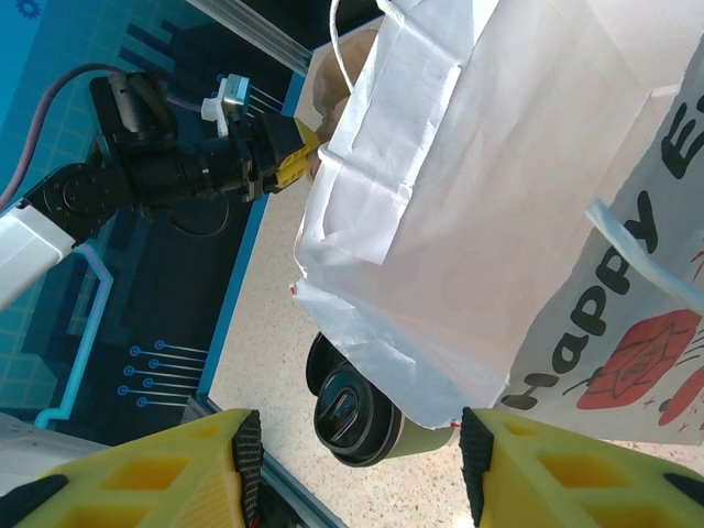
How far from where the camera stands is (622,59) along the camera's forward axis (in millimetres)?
275

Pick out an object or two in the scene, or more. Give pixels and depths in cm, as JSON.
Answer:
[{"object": "bag", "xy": [495, 165], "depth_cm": 24.3}]

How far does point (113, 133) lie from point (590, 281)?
0.406 metres

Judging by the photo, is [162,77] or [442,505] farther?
[162,77]

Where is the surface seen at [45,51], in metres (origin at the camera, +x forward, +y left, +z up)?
(0.660, 0.477, 0.336)

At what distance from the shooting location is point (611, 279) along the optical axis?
118 millimetres

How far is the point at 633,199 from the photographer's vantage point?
10.5 cm

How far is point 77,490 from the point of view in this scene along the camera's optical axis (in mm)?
60

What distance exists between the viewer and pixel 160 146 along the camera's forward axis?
0.406m

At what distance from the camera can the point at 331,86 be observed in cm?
56.0

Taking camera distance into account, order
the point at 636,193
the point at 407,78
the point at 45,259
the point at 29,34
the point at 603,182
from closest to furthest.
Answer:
1. the point at 636,193
2. the point at 407,78
3. the point at 603,182
4. the point at 45,259
5. the point at 29,34

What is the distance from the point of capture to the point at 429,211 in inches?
8.94

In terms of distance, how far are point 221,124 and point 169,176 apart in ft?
0.319

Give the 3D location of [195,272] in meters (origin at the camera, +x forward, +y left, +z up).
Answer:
(0.837, 0.308, -0.007)

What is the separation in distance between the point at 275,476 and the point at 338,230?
0.482 metres

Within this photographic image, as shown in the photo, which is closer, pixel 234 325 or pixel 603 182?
pixel 603 182

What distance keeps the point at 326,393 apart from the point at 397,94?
0.832 feet

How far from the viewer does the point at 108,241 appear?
738 mm
